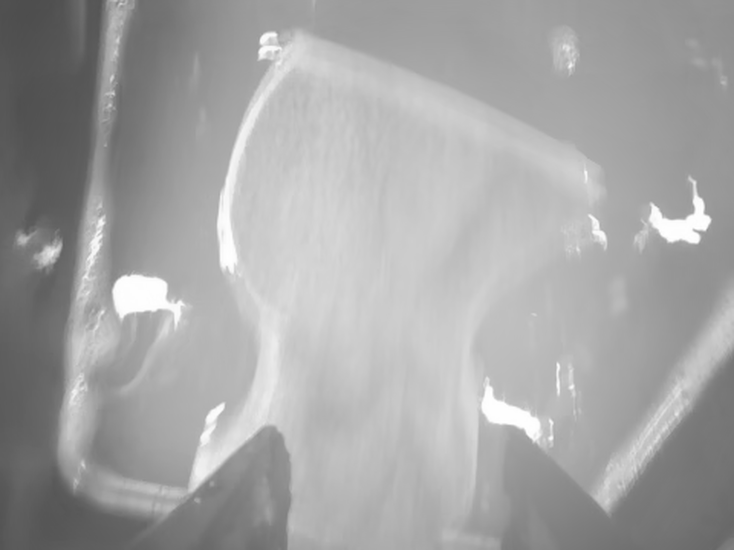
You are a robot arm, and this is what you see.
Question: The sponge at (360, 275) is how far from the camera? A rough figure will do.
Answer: roughly 10 cm

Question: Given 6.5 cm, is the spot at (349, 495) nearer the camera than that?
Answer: no

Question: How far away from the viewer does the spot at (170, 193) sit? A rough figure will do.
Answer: roughly 12 cm

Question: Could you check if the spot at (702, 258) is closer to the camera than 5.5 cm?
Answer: no

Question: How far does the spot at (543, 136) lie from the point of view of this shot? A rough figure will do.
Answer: roughly 11 cm

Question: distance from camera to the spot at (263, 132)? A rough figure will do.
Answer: roughly 9 cm

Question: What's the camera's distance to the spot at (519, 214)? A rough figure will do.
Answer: roughly 10 cm

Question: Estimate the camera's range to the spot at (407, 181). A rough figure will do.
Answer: roughly 10 cm

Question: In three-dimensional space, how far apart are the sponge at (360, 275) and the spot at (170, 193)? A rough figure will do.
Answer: roughly 5 cm

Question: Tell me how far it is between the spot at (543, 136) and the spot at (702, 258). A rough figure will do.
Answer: roughly 6 cm

